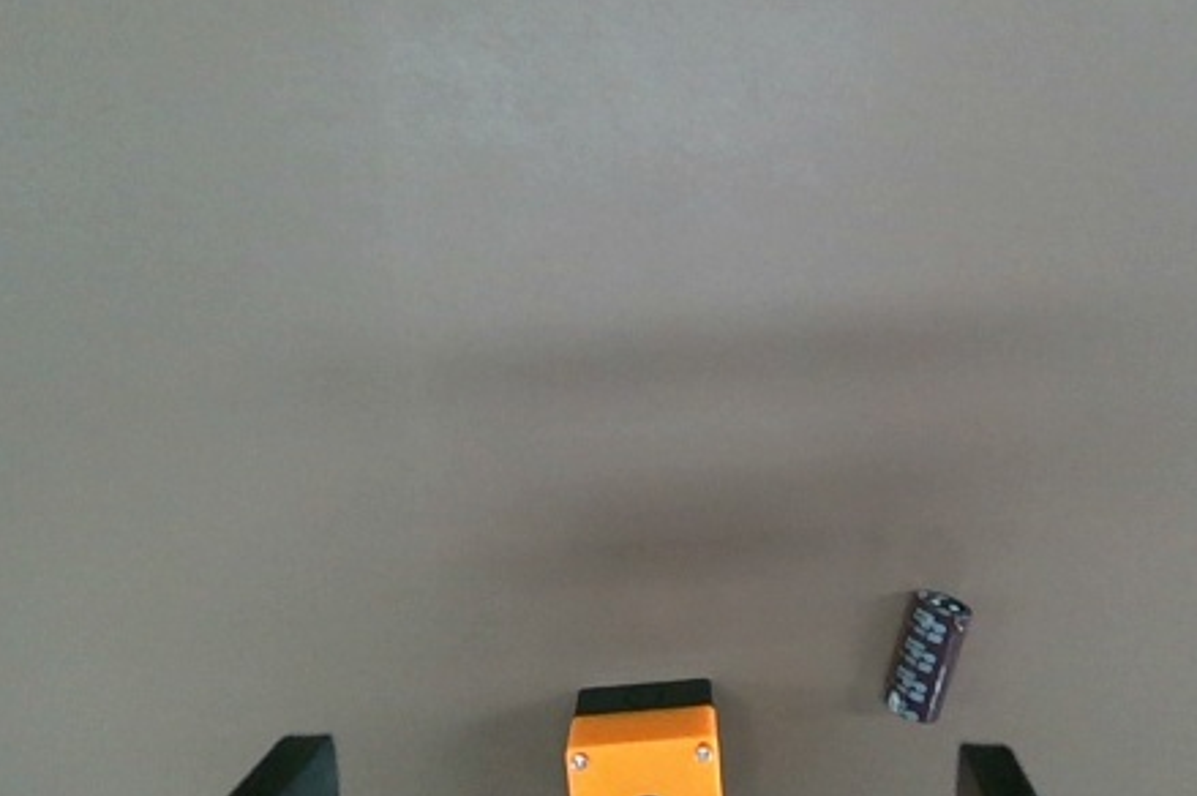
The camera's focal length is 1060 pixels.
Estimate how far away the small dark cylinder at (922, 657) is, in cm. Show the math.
Actual size ~ 6.9 cm
Edge pixels: (903, 719), (944, 592)
Size in pixels = sqrt((944 - 903)**2 + (719 - 592)**2) = 133 px
Depth = focal length * actual size / size in pixels = 1060 * 6.9 / 133 = 55.0 cm
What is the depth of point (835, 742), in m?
0.571
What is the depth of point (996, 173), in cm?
52.0
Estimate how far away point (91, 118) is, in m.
0.492
